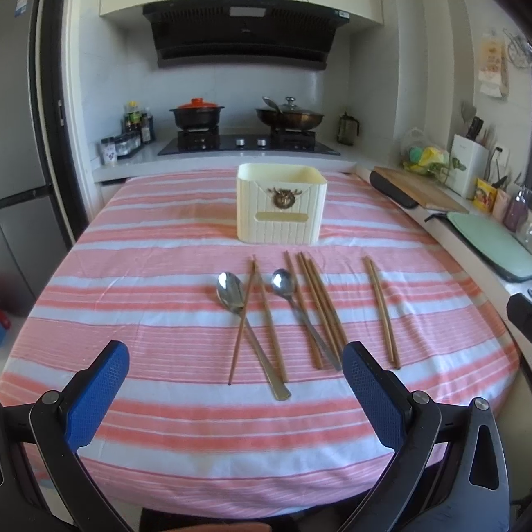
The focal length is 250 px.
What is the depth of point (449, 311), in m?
0.321
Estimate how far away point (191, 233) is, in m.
0.510
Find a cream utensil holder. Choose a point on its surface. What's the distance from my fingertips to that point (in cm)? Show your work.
Where the fingertips would meet: at (234, 336), depth ≈ 13.1 cm
Cream utensil holder: at (281, 200), depth ≈ 42.0 cm
Forward = object depth - fingertip depth = 42.0 - 13.1 = 28.9 cm
Right of the fingertips ≈ 8.0 cm
Down from the fingertips ≈ -15.7 cm
Straight-line distance = √(forward² + right² + down²) = √(28.9² + 8.0² + (-15.7)²) = 33.8 cm
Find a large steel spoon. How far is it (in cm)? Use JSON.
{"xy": [228, 285], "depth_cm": 35.8}
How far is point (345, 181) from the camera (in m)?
0.807
